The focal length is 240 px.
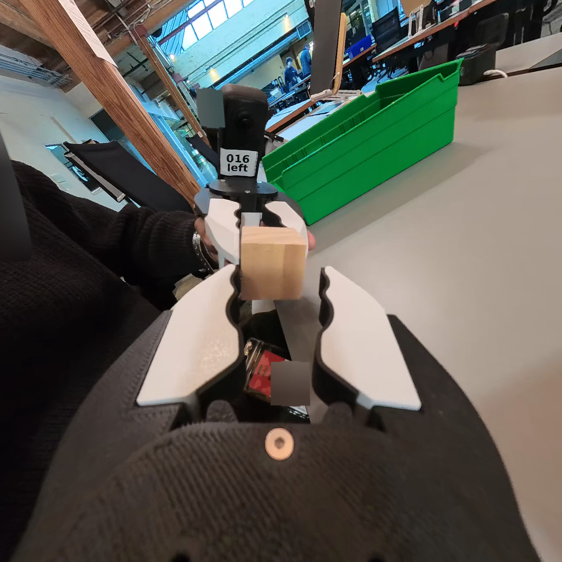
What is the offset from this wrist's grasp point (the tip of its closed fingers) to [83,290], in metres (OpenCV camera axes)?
(-0.208, 0.017, 0.104)

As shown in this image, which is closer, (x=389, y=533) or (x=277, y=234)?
(x=389, y=533)

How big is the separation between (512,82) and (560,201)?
400mm

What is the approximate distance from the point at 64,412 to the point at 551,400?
322mm

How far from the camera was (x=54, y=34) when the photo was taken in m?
1.230

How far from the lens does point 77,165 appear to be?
1.256 meters

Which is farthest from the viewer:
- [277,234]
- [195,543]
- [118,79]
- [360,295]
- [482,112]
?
[118,79]

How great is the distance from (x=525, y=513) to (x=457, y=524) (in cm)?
12.2

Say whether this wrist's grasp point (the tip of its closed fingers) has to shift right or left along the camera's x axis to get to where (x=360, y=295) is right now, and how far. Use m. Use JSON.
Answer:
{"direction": "right", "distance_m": 0.036}

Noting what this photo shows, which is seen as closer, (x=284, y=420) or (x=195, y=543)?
(x=195, y=543)

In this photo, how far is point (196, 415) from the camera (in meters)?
0.066

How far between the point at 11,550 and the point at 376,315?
244 mm

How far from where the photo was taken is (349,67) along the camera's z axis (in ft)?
11.586

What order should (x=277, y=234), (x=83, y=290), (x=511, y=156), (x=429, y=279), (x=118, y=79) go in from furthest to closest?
1. (x=118, y=79)
2. (x=511, y=156)
3. (x=83, y=290)
4. (x=429, y=279)
5. (x=277, y=234)

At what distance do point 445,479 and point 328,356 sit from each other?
37 millimetres

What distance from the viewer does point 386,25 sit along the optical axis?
151.33 inches

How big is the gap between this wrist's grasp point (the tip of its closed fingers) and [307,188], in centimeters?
26.2

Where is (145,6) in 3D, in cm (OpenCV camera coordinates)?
(-233.7, -474.2, 407.8)

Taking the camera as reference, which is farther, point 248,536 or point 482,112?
point 482,112

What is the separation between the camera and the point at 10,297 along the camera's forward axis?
0.185 meters

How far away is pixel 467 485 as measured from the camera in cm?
4.8

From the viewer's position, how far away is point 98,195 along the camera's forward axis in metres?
3.876

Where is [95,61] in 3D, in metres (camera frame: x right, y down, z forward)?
(-1.027, -1.215, 1.304)

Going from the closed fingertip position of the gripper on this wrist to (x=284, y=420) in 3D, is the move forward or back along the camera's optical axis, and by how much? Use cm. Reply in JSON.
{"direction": "forward", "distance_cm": 11.4}

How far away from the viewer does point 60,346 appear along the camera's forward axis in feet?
0.681

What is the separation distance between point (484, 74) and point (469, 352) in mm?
666

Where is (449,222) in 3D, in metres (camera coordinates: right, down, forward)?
(0.184, -0.064, 0.257)
